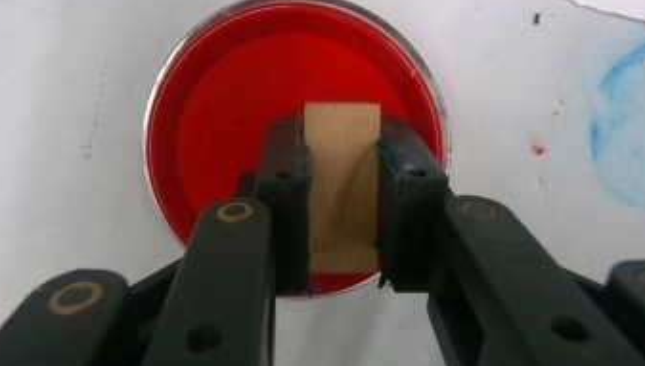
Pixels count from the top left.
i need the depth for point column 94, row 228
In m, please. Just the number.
0.129
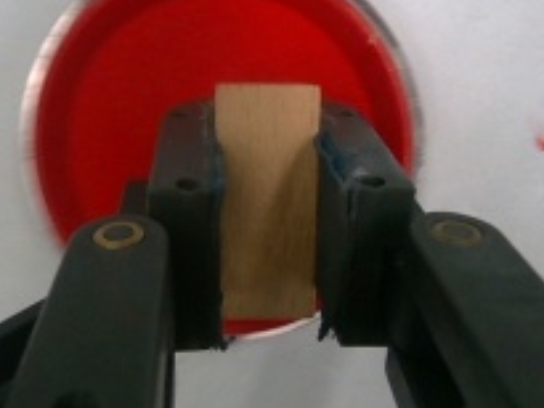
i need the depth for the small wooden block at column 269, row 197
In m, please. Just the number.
0.092
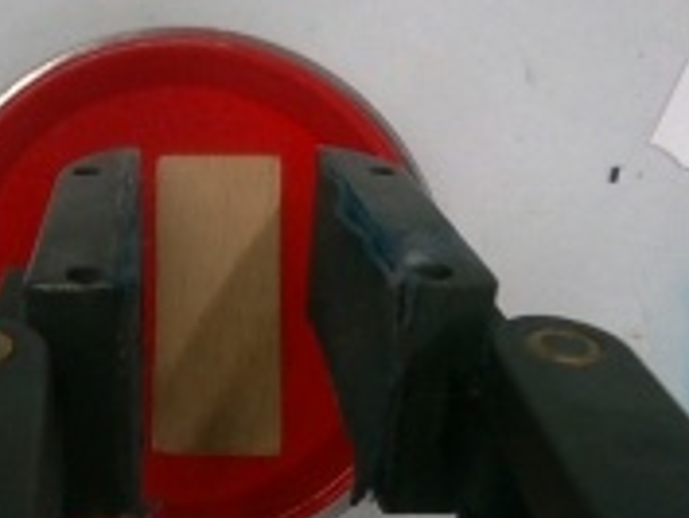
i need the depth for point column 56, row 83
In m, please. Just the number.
0.122
